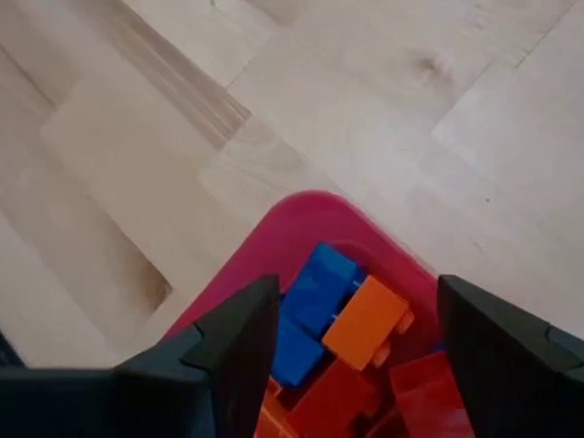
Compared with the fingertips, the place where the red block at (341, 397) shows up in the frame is lower.
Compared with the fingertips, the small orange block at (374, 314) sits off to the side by 0.8 cm to the right.
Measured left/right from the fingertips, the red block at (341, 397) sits 0.3 cm to the left.
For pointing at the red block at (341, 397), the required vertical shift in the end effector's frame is down.
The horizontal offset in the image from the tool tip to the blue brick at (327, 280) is 0.8 cm to the left.
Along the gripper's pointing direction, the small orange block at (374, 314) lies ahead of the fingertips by 2.5 cm.
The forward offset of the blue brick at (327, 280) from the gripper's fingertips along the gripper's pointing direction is 3.5 cm.
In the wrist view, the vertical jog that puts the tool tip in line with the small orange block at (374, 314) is 2.6 cm down.
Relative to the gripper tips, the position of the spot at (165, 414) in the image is lower.
